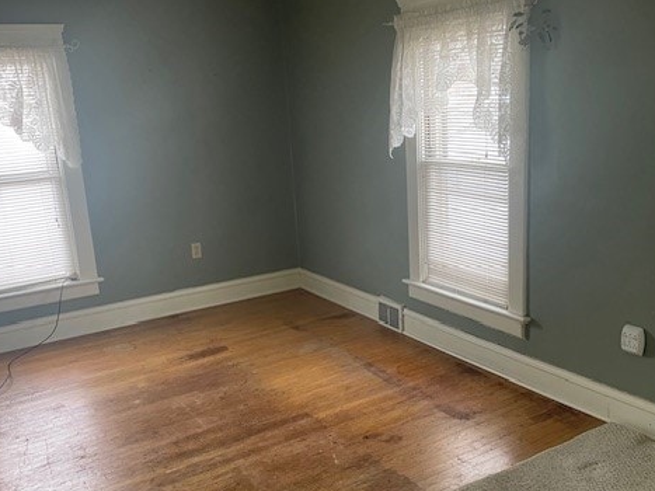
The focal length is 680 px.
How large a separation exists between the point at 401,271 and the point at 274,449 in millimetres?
1634

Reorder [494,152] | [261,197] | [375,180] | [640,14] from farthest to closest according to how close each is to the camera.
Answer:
[261,197]
[375,180]
[494,152]
[640,14]

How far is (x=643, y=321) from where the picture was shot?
2745mm

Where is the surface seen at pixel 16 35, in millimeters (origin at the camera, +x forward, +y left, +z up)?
(4114, 1812, 1221)

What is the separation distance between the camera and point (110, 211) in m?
4.60

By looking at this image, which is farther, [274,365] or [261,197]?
[261,197]

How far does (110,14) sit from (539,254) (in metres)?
3.06

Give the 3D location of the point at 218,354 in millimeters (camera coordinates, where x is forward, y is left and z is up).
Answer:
(4106, 654, -653)

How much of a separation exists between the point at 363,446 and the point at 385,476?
0.25m

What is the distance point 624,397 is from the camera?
286cm

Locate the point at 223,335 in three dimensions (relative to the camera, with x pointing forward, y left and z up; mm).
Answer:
(4426, 668, -586)

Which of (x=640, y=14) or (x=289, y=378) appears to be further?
(x=289, y=378)

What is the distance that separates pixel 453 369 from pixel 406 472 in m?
1.05

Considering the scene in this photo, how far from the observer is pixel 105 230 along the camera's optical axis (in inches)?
181

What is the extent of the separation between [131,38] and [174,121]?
58 centimetres

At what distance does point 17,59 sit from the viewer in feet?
13.5

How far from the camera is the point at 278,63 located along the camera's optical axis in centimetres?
506

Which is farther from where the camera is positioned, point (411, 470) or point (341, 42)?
point (341, 42)

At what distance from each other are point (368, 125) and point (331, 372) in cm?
158

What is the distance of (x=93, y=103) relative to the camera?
4435 millimetres

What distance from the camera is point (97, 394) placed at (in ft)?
11.8

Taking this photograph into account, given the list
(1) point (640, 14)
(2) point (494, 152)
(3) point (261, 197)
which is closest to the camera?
(1) point (640, 14)

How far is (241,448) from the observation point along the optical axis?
9.71 feet
